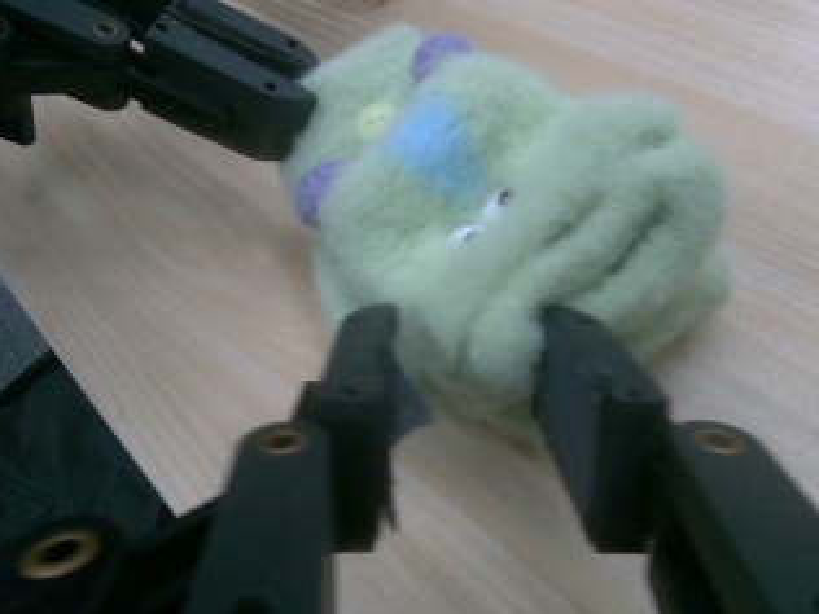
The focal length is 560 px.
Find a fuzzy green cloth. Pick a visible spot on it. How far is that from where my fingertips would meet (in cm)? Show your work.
Where the fingertips would meet: pixel (457, 354), depth ≈ 11.2 cm
Fuzzy green cloth: pixel (501, 198), depth ≈ 12.1 cm
Forward = object depth − fingertip depth = 12.1 − 11.2 = 0.9 cm
Right of the fingertips ≈ 1.0 cm
Down from the fingertips ≈ -3.3 cm
Straight-line distance = √(forward² + right² + down²) = √(0.9² + 1.0² + (-3.3)²) = 3.6 cm
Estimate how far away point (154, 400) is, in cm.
17.3
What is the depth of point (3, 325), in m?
1.021
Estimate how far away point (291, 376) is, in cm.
16.3
